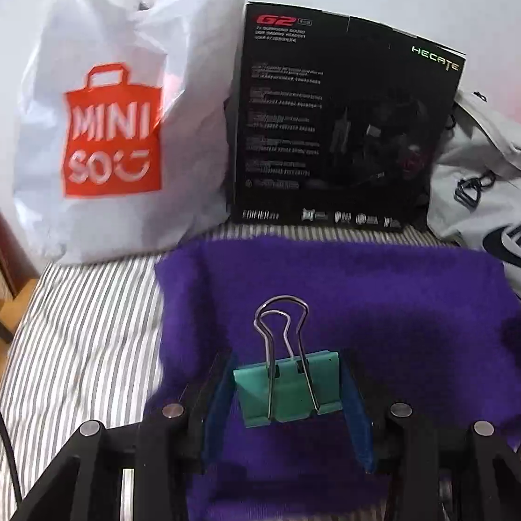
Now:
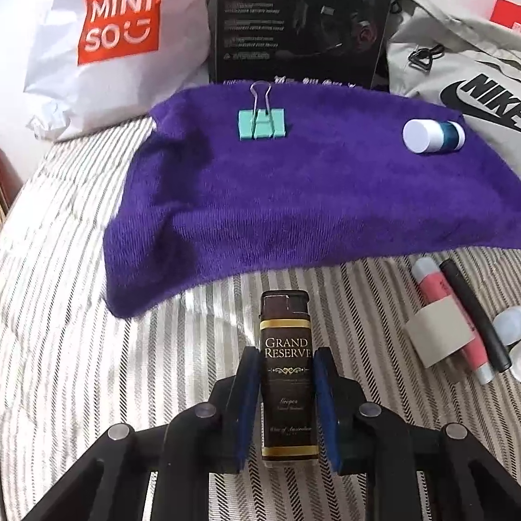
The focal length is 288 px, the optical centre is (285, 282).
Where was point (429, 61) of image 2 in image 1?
[476, 194]
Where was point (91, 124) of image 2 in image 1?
[90, 257]
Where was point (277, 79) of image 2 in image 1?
[304, 214]
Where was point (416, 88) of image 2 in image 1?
[458, 226]
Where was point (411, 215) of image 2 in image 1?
hidden
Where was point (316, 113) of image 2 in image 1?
[348, 280]
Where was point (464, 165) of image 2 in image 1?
[495, 337]
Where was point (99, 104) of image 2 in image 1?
[96, 242]
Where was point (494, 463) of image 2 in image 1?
on the gripper
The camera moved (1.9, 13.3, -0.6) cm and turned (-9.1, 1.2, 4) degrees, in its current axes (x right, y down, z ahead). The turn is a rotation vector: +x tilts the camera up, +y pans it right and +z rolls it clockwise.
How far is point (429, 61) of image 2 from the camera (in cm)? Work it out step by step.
Same point in image 1: (476, 194)
Lens distortion: too large to triangulate
Depth ≈ 25.9 cm
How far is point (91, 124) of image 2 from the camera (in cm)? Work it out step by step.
Same point in image 1: (90, 257)
Lens distortion: too large to triangulate
Depth ≈ 23.5 cm
